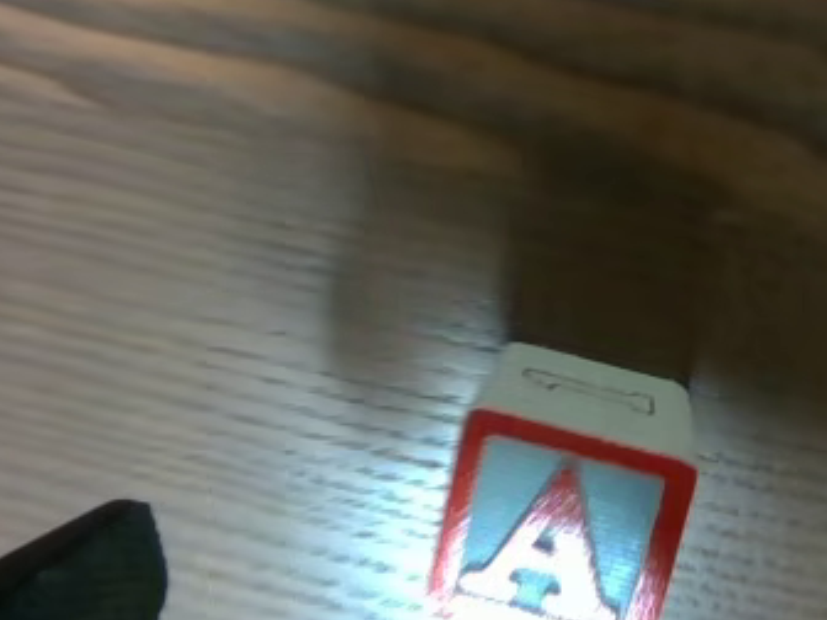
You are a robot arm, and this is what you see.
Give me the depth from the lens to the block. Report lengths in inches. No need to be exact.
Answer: 4
